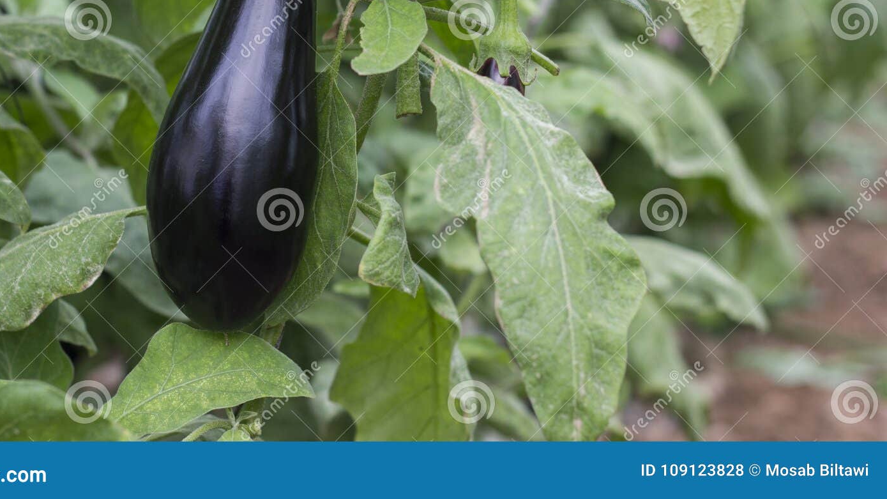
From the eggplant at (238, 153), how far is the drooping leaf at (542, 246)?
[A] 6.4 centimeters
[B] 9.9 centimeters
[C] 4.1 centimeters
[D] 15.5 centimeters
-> [D] 15.5 centimeters
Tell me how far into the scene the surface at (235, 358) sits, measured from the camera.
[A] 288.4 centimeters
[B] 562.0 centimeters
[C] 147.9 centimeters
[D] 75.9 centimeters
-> [D] 75.9 centimeters
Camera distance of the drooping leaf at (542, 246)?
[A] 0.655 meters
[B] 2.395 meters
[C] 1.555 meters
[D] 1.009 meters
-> [A] 0.655 meters
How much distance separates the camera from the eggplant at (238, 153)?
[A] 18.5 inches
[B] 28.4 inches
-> [B] 28.4 inches
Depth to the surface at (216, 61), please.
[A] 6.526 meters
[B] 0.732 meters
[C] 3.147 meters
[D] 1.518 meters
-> [B] 0.732 meters
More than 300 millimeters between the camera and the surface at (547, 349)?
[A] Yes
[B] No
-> [A] Yes
